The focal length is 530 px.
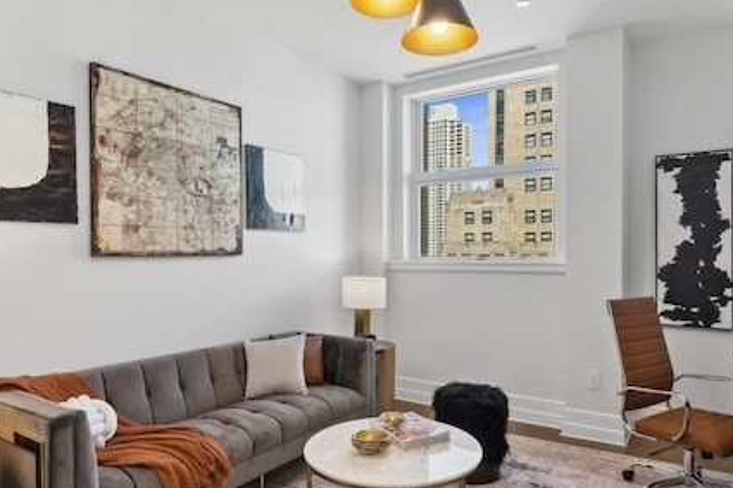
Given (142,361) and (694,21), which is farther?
(694,21)

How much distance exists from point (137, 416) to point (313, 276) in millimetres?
1892

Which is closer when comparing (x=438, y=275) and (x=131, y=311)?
(x=131, y=311)

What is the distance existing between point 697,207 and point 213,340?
342cm

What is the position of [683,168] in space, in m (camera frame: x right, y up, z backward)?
(2.24, 0.53, -3.71)

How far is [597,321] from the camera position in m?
3.72

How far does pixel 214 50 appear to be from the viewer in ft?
11.5

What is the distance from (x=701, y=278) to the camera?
11.9 feet

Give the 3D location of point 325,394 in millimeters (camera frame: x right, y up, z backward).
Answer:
(-261, -954, -3343)

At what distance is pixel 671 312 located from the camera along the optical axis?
3.75 meters

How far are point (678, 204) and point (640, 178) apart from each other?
1.09 ft

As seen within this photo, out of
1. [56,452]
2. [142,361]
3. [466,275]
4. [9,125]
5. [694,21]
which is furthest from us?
[466,275]

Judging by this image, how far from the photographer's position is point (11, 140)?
2477mm

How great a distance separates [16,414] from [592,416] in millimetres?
3423

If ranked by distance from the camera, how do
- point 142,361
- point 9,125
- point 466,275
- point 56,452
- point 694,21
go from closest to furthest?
point 56,452, point 9,125, point 142,361, point 694,21, point 466,275

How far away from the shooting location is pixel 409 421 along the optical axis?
2.50m

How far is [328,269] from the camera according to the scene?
179 inches

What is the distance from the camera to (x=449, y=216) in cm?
478

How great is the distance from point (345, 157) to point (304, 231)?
899 millimetres

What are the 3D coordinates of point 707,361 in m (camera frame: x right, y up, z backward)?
(2.39, -0.82, -3.62)

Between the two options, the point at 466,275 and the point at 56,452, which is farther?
the point at 466,275

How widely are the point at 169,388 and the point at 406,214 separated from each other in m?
2.69

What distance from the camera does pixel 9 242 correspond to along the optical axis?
248 centimetres
